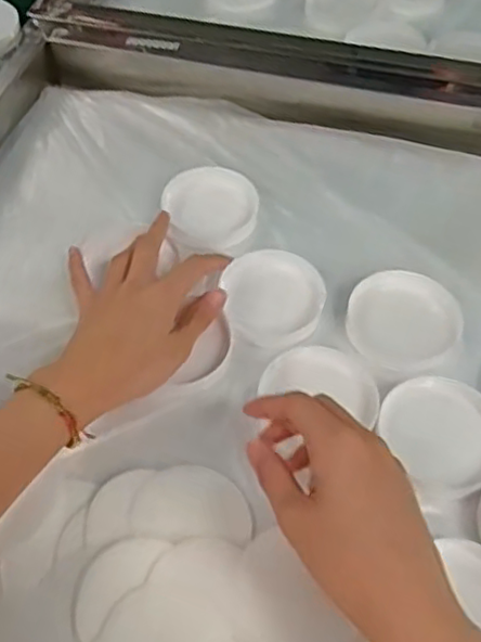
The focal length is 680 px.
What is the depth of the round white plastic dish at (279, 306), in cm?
50.4
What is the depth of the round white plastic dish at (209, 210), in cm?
55.3
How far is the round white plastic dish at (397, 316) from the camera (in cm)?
48.8
